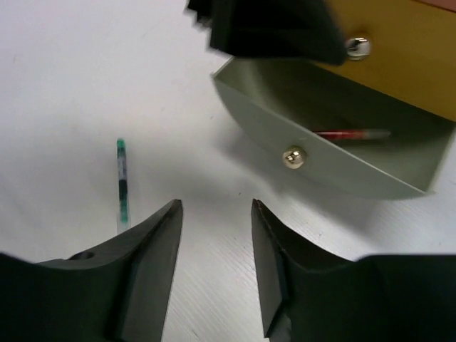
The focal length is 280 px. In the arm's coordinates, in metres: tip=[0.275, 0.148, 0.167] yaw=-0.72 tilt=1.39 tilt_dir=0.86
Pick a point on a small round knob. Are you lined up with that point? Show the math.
Small round knob: pixel (293, 157)
Going straight down, the gripper lands at: (228, 264)
Error right in the image ≈ 0.064 m
Error up in the image ≈ 0.086 m
Image right, in the arm's axes = (cos(yaw), sin(yaw)) = (cos(-0.72), sin(-0.72)) = (0.752, -0.659)
Image up, in the arm's axes = (-sin(yaw), cos(yaw)) = (0.659, 0.752)
Move = error right × image right + error up × image up = 0.064 × (0.752, -0.659) + 0.086 × (0.659, 0.752) = (0.105, 0.022) m
Target = tip + move = (0.275, 0.148) + (0.105, 0.022) = (0.380, 0.170) m
Length of the move = √(0.105² + 0.022²) = 0.107 m
Lined up (within 0.02 m)? 0.107 ≥ 0.02, so no
